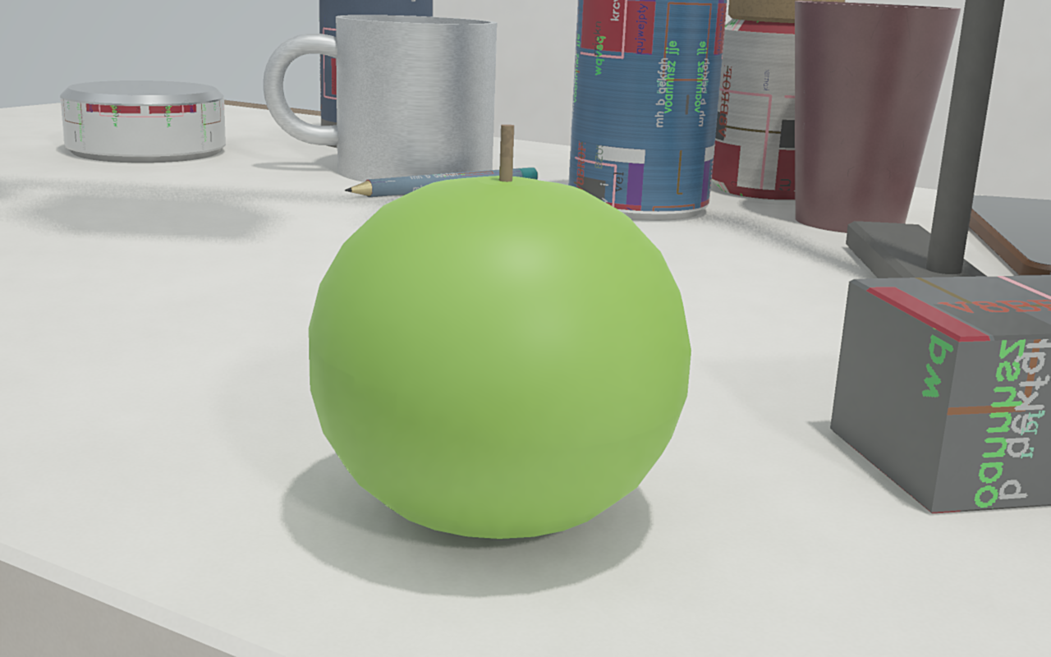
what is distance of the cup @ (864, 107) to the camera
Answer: ~18.8 inches.
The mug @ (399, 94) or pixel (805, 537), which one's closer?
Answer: Pixel (805, 537).
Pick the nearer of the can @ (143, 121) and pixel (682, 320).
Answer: Pixel (682, 320).
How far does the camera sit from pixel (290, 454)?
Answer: ~10.0 inches.
